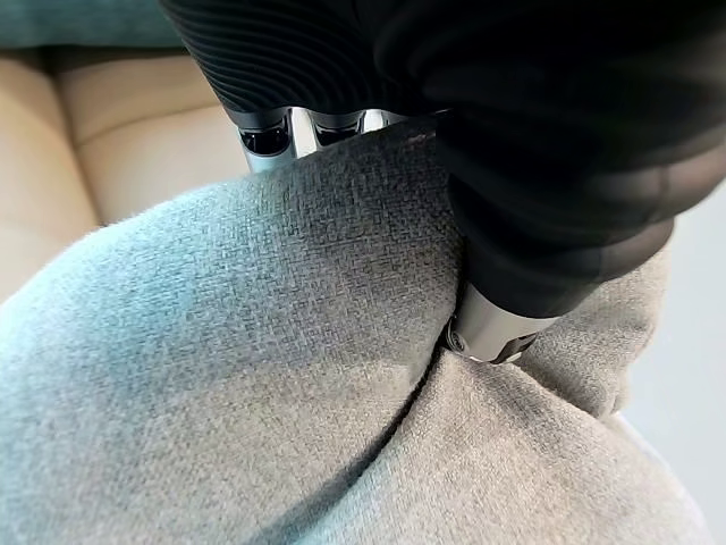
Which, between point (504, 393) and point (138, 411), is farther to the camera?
point (504, 393)

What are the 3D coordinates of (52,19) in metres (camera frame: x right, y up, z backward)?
(-0.355, 0.306, -0.386)

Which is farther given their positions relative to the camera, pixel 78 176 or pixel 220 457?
pixel 78 176

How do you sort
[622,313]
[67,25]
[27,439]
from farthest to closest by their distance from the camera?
[67,25] → [622,313] → [27,439]

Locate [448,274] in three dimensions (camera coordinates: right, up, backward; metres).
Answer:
(0.016, 0.004, -0.072)

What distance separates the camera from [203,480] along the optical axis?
0.265 feet

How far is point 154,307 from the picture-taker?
7.4 cm

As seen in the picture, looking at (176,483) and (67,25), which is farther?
(67,25)

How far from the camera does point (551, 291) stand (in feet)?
0.20

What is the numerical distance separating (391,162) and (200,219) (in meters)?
0.04

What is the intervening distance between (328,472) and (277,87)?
0.09m

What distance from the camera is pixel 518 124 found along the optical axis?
1.82 inches

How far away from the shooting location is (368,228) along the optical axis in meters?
0.07

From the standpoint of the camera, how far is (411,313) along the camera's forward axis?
0.07m

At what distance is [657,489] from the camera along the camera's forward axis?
0.349 feet

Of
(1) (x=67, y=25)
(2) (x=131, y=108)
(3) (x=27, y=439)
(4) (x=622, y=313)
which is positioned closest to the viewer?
(3) (x=27, y=439)

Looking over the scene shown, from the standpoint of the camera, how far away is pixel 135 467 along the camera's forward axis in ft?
0.25

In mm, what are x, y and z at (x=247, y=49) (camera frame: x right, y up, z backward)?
(-23, 47, -68)

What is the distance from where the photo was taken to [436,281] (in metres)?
0.07

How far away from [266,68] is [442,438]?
95 mm

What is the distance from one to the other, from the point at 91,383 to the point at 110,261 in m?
0.03

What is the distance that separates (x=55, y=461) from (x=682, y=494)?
6.71 inches

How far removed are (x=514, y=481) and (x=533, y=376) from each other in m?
0.03
